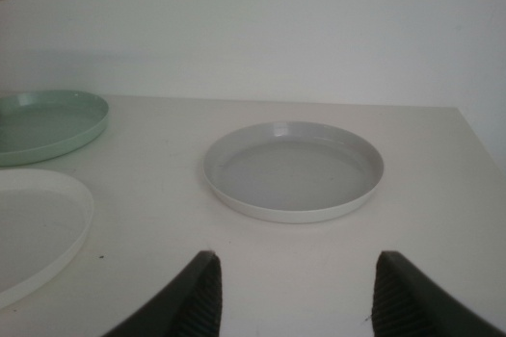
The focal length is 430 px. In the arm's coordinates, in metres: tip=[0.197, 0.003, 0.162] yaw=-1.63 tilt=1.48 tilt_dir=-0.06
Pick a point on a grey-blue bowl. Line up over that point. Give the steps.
Grey-blue bowl: pixel (295, 170)
Where the gripper would land: below the image
Error right in the image ≈ 0.011 m
Error up in the image ≈ 0.327 m
Image right, in the arm's axes = (cos(yaw), sin(yaw)) = (cos(-1.63), sin(-1.63)) = (-0.059, -0.998)
Image up, in the arm's axes = (-sin(yaw), cos(yaw)) = (0.998, -0.059)
Move = error right · image right + error up · image up = 0.011 · (-0.059, -0.998) + 0.327 · (0.998, -0.059) = (0.326, -0.030) m
New position = tip + move = (0.197, 0.003) + (0.326, -0.030) = (0.523, -0.027) m
Distance to move = √(0.326² + (-0.030)²) = 0.327 m
Lined up already (within 0.02 m)? 0.327 ≥ 0.02, so no
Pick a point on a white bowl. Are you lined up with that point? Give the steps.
White bowl: pixel (17, 230)
Where the gripper would land: below the image
Error right in the image ≈ -0.236 m
Error up in the image ≈ 0.224 m
Image right, in the arm's axes = (cos(yaw), sin(yaw)) = (cos(-1.63), sin(-1.63)) = (-0.059, -0.998)
Image up, in the arm's axes = (-sin(yaw), cos(yaw)) = (0.998, -0.059)
Move = error right · image right + error up · image up = -0.236 · (-0.059, -0.998) + 0.224 · (0.998, -0.059) = (0.237, 0.222) m
New position = tip + move = (0.197, 0.003) + (0.237, 0.222) = (0.434, 0.225) m
Distance to move = √(0.237² + 0.222²) = 0.325 m
Lined up (within 0.02 m)? 0.325 ≥ 0.02, so no
